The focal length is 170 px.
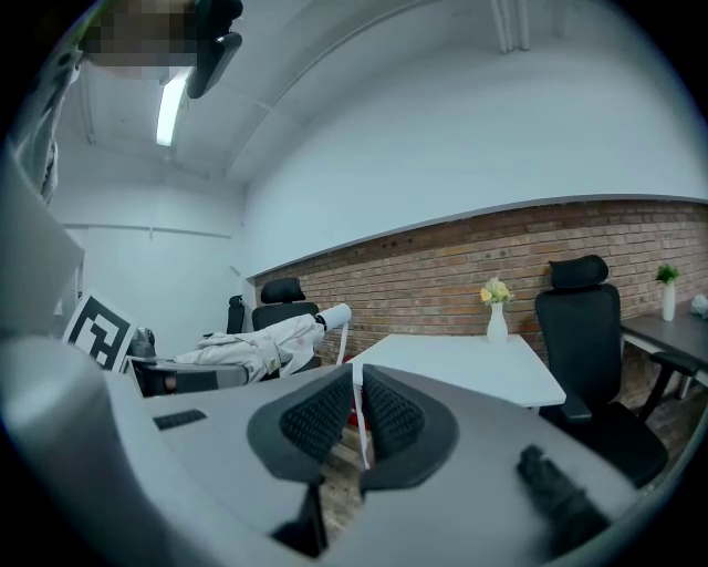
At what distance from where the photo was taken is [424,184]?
87.3 centimetres

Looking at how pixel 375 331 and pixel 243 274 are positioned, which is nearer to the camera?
pixel 375 331

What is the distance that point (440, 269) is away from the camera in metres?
0.966

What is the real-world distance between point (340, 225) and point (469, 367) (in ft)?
3.895

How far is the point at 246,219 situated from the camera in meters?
2.514

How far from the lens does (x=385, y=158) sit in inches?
39.75

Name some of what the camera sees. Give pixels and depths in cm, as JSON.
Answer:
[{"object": "umbrella", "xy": [249, 344], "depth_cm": 17.2}, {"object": "table", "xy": [478, 368], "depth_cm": 51.1}]

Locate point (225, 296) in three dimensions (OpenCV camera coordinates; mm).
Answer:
(-2117, 214, 2292)

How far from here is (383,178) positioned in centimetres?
102.6

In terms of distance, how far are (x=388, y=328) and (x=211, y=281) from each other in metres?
2.708

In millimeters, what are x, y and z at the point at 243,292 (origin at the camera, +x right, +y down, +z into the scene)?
(-1868, 165, 2474)

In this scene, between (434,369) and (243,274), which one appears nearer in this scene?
(434,369)

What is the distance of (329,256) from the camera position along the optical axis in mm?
1511

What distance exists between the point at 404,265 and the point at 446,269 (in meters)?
0.276

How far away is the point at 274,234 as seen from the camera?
6.100 feet

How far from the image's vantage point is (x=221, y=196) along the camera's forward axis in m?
2.321

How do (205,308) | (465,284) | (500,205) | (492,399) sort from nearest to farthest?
(492,399), (500,205), (465,284), (205,308)

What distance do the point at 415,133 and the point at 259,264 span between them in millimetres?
2251
